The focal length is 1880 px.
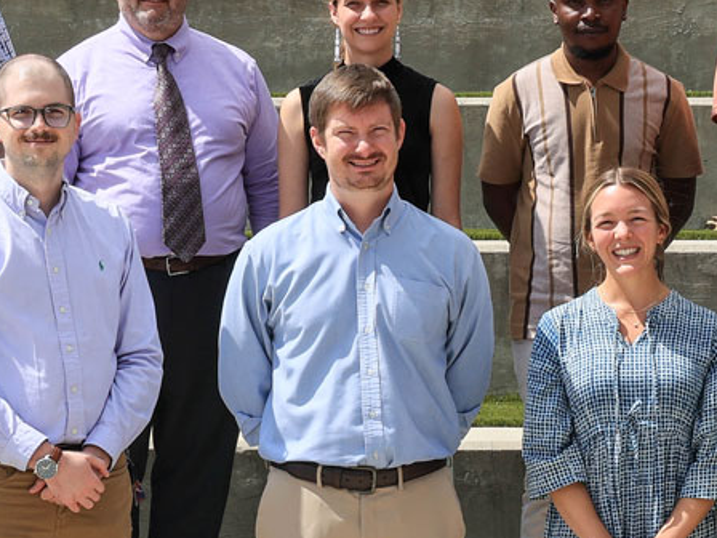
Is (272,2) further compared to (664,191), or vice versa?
(272,2)

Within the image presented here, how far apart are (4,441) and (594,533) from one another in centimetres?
138

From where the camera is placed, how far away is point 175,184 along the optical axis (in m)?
5.45

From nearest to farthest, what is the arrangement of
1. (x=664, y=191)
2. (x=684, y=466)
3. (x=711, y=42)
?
(x=684, y=466)
(x=664, y=191)
(x=711, y=42)

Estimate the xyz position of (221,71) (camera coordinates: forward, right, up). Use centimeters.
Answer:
(561, -39, 57)

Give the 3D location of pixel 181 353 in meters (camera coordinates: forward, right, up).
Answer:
(5.49, -0.50, -0.24)

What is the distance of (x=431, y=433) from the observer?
4.61m

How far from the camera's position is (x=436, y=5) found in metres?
10.2

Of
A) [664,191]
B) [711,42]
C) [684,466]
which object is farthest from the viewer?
[711,42]

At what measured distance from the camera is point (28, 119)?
459 cm

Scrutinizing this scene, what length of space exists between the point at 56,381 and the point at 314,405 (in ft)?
1.98

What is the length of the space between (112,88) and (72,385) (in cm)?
124

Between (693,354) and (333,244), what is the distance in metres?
0.93

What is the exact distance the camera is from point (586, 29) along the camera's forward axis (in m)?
5.31

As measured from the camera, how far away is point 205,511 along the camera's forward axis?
552cm

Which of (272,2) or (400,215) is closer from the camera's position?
(400,215)

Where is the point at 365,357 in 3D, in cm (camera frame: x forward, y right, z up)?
(460, 2, -22)

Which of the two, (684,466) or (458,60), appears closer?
(684,466)

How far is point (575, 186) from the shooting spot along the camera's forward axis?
17.6ft

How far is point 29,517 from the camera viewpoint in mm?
4530

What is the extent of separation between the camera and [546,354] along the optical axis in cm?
458

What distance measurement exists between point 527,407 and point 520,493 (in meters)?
1.62

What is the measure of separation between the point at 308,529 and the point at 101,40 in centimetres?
178
